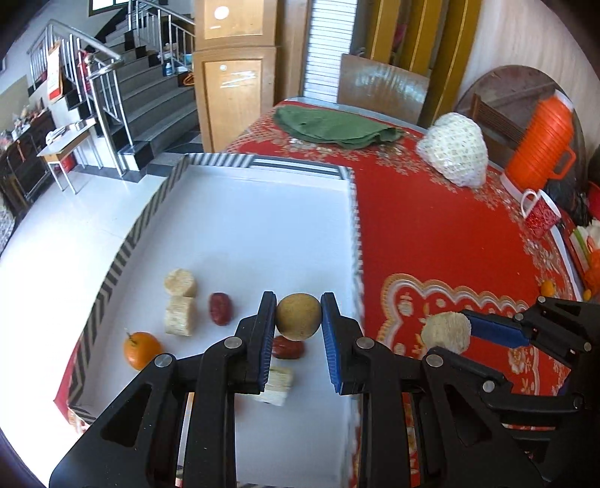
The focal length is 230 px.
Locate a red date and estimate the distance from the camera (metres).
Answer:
(219, 308), 0.171 metres

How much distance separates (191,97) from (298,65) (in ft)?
6.65

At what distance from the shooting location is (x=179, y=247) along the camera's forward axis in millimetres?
220

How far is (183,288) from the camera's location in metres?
0.18

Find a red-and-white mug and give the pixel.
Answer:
[540, 214]

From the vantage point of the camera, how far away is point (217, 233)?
236 millimetres

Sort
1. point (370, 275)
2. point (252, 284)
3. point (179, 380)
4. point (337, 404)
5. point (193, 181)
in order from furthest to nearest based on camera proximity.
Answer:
point (193, 181) → point (370, 275) → point (252, 284) → point (337, 404) → point (179, 380)

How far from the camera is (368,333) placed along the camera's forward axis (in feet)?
0.62

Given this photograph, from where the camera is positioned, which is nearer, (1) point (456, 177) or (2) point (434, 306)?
(2) point (434, 306)

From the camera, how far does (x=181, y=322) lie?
152mm

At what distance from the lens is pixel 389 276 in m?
0.23

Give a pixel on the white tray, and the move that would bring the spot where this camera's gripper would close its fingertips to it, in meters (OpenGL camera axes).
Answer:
(262, 210), offset (-0.040, 0.075, -0.131)

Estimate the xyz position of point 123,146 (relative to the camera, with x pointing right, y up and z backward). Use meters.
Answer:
(-1.493, 0.850, -1.437)

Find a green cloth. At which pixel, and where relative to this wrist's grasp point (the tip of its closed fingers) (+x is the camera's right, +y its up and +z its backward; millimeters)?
(333, 127), offset (69, 255, -260)

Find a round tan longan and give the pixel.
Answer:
(299, 317)

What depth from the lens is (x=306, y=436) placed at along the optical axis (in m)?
0.13

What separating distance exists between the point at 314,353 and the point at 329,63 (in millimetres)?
1065

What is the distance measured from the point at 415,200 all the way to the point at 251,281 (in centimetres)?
26.2

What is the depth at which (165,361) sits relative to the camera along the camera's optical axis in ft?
0.21

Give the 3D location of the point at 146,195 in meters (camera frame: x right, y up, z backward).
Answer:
(-1.083, 0.360, -1.380)

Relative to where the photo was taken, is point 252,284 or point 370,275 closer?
point 252,284

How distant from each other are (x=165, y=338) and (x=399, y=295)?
22.3cm

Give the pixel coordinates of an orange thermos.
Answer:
(540, 142)
